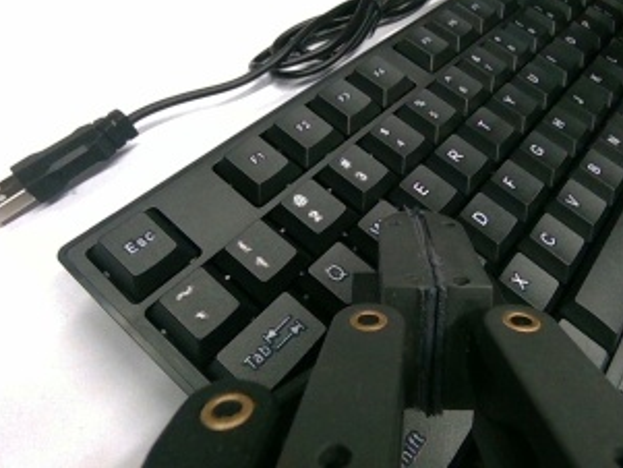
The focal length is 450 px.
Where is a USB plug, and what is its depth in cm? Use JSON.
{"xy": [52, 170], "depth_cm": 12.9}
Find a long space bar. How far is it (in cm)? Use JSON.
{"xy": [601, 307], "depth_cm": 12.3}
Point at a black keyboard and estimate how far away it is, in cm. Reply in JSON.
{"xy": [530, 119], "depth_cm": 16.2}
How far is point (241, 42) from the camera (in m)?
0.189
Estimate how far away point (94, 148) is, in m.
0.135
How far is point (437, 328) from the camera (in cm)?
7.6
